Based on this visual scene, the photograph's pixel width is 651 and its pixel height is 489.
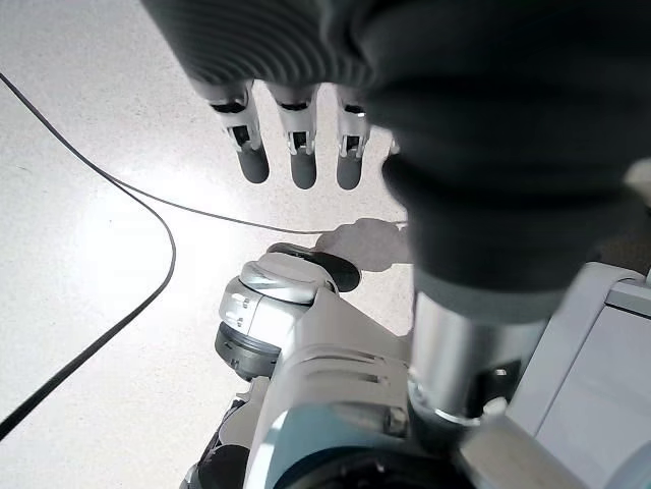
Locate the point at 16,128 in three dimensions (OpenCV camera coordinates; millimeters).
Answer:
(-543, -256, 558)

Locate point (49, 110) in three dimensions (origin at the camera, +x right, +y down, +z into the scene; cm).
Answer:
(-47.8, -28.5, 55.2)

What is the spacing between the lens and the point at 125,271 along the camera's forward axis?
23.53 inches

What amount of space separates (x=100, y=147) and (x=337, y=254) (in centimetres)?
48.5

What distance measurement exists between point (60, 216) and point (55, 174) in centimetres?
7.5

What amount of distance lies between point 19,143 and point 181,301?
0.40m

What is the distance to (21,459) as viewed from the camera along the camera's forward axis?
635mm

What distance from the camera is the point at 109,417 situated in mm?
634

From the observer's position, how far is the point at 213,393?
2.061 ft

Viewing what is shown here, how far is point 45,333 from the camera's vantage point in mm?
606

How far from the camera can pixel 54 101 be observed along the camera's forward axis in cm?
54.8

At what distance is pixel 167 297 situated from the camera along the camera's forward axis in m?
0.61

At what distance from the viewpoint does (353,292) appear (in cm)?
69.6

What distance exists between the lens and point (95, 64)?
21.04 inches

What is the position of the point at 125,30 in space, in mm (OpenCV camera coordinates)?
(-328, -408, 526)

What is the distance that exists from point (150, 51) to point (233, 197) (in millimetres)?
273

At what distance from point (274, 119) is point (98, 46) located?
0.31 m

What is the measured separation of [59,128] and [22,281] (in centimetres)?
29.4
